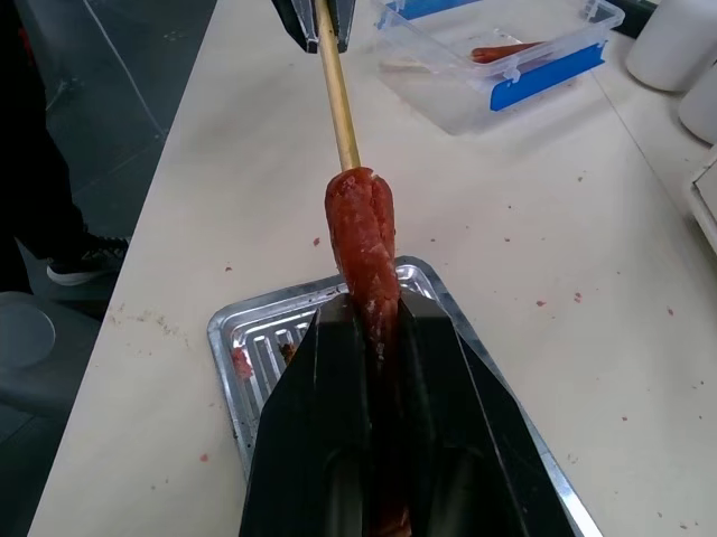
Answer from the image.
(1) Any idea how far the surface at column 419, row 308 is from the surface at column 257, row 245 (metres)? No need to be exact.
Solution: About 0.21 metres.
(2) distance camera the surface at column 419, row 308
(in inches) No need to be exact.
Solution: About 3 inches.
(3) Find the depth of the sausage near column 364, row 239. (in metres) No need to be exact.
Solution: About 0.09 metres.
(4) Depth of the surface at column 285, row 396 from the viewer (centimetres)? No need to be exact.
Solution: About 7 centimetres.
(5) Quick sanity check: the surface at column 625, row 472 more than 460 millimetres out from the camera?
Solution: No.
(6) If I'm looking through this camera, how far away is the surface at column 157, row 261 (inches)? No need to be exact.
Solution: About 10 inches.
